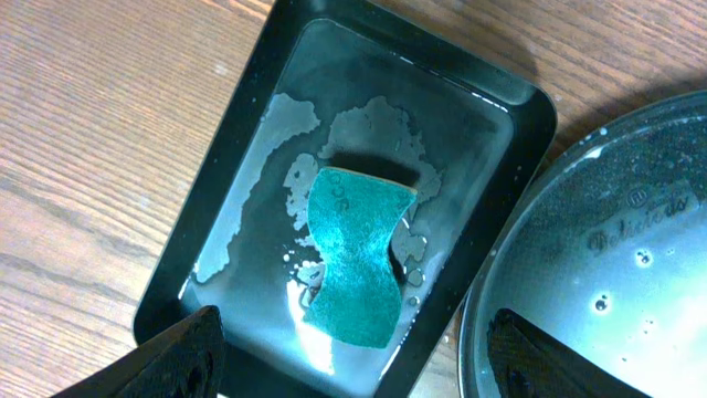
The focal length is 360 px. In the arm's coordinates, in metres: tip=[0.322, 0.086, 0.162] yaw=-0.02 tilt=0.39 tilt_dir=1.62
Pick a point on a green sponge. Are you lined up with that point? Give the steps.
Green sponge: pixel (359, 203)
Going straight down, the gripper lands at: (362, 236)
Gap right in the image ≈ -0.002 m
Gap up in the image ≈ 0.021 m
Image right, in the arm's axes = (cos(yaw), sin(yaw)) = (cos(-0.02), sin(-0.02)) = (1.000, -0.020)
Image up, in the arm's axes = (-sin(yaw), cos(yaw)) = (0.020, 1.000)
Move = gap right × image right + gap up × image up = -0.002 × (1.000, -0.020) + 0.021 × (0.020, 1.000) = (-0.002, 0.021) m
Target = tip + move = (0.322, 0.086) + (-0.002, 0.021) = (0.320, 0.107) m
Distance to move = √((-0.002)² + 0.021²) = 0.021 m
Lined up (within 0.02 m)? 0.021 ≥ 0.02, so no
